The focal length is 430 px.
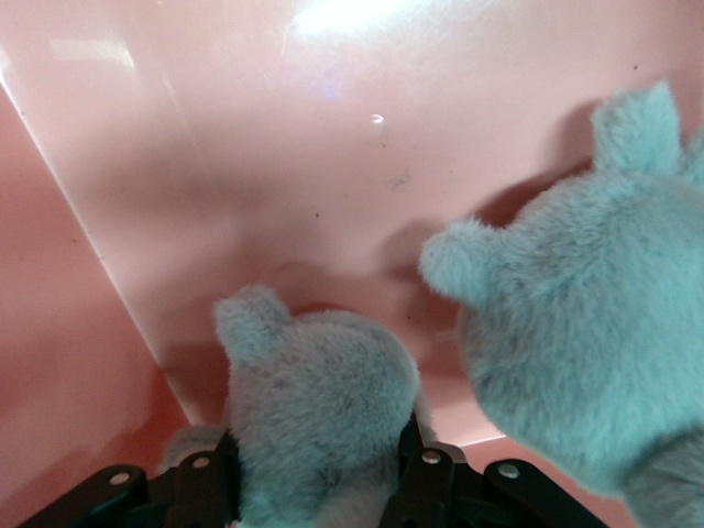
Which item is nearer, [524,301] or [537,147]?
[524,301]

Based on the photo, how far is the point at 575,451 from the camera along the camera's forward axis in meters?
0.10

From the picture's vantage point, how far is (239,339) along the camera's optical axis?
0.14 m

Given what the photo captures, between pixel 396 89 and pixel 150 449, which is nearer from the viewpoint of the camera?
pixel 396 89

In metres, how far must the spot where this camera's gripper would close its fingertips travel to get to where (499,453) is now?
0.09

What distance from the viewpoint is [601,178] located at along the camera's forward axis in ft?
0.40

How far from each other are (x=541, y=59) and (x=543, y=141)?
0.083 ft

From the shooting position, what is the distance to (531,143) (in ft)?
0.47

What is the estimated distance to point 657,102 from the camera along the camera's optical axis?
4.77 inches

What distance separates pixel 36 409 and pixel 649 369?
160 millimetres

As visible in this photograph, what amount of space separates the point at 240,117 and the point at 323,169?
1.24 inches

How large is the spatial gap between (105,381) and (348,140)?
0.12 m

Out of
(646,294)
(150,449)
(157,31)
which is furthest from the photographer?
(150,449)

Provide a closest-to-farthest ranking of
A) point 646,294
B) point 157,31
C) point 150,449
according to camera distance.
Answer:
point 646,294 < point 157,31 < point 150,449

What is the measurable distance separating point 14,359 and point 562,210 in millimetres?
157

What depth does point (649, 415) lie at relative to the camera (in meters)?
0.09

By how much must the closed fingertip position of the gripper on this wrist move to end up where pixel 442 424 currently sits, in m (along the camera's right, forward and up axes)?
(0.051, 0.029, -0.012)

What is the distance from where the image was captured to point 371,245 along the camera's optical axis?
156 mm

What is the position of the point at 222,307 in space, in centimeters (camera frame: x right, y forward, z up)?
(-4.5, 14.5, -1.4)

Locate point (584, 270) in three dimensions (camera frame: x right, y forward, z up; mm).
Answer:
(58, 106, -1)

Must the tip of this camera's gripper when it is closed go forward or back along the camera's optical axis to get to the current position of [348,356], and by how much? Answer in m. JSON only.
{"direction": "back", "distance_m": 0.037}

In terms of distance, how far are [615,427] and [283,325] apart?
0.10 m

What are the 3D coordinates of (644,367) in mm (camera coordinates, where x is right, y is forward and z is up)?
(66, 96, -23)

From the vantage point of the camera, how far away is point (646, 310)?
3.92 inches

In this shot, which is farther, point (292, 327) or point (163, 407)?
point (163, 407)

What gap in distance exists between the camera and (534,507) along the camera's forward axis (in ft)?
0.30

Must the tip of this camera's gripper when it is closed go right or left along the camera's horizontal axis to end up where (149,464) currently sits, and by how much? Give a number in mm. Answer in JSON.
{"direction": "left", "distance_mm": 67}
